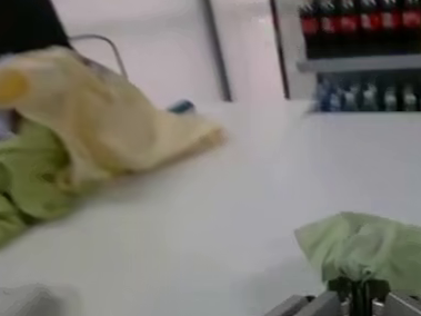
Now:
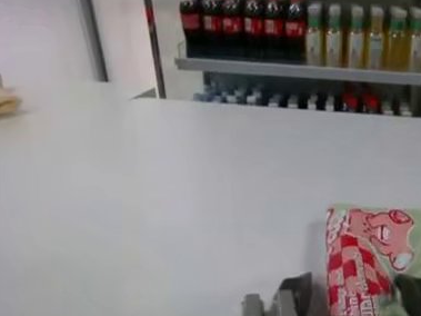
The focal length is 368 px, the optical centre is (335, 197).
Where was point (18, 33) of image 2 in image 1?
[158, 55]
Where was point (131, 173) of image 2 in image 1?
[351, 196]
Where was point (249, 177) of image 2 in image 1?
out of view
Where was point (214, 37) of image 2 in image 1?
[333, 37]
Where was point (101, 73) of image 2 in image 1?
[224, 85]
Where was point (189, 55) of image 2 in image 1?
[309, 58]
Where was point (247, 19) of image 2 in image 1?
[364, 15]
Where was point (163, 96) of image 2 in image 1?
[288, 100]
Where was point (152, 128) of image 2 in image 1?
[340, 146]
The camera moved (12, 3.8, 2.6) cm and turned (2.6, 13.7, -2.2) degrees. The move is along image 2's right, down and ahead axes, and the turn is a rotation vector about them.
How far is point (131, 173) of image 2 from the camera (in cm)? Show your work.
In image 1: (351, 196)
Lens distortion: small
With the camera's turn undone = (351, 196) rotated by (-2.6, -13.7, 2.2) degrees = (262, 212)
Parallax in x = 262 - 131 = 131 px
Pixels from centre = 262 - 335 = -73 px
Depth = (focal length * move right - pixels from centre * move ahead) / parallax = (368 * 12 - (-73) * 2.6) / 131 = (4416 - (-189.8)) / 131 = 4605.8 / 131 = 35.2 cm
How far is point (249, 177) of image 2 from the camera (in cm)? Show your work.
In image 1: out of view, so can't triangulate
Depth ≈ 35.5 cm
